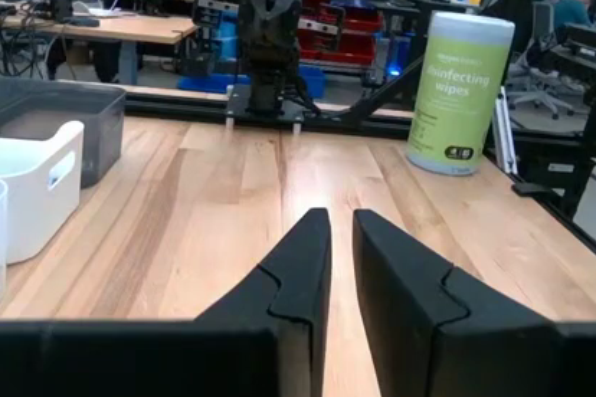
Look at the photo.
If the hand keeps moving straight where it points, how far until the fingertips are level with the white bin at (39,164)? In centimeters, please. 24.4 cm.
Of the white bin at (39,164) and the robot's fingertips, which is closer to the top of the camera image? The white bin at (39,164).
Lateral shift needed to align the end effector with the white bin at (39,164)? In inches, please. Left 8.6 in.
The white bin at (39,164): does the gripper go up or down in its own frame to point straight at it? Down.
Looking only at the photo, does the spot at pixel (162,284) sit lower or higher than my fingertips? Lower.
